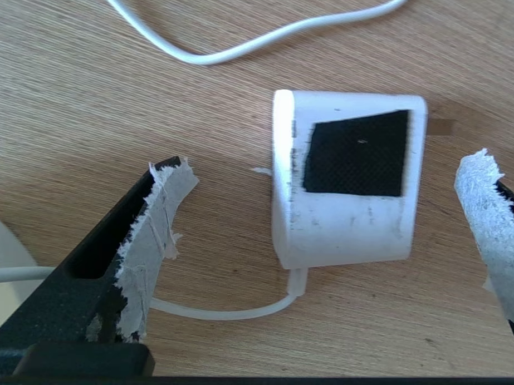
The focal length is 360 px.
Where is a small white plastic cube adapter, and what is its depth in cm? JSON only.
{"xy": [348, 185], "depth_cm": 11.9}
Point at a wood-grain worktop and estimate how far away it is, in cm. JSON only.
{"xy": [44, 95], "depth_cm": 12.3}
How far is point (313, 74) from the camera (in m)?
0.137
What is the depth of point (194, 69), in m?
0.129
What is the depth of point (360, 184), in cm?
12.0
